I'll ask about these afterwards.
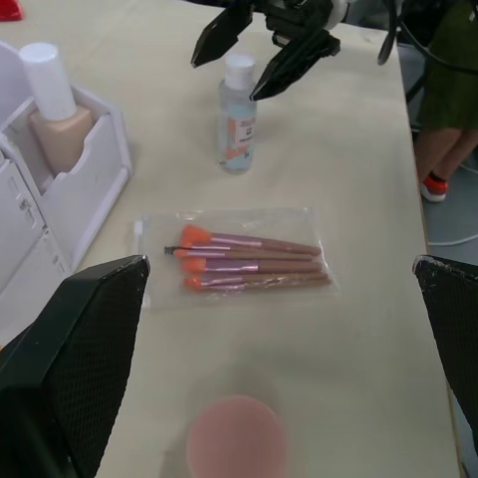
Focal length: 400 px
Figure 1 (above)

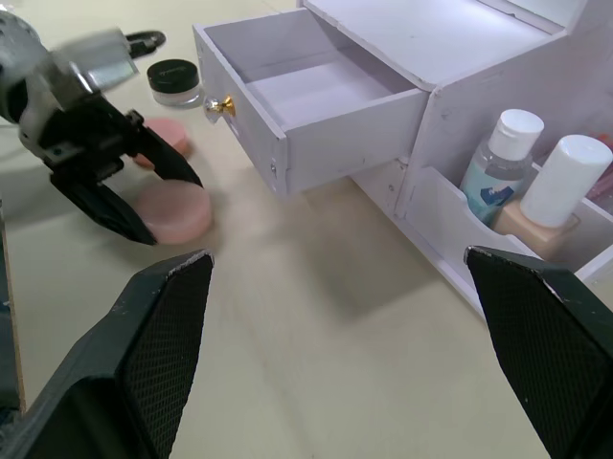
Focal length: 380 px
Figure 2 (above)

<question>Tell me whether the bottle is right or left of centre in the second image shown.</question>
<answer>Right</answer>
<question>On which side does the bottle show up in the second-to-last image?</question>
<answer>Left</answer>
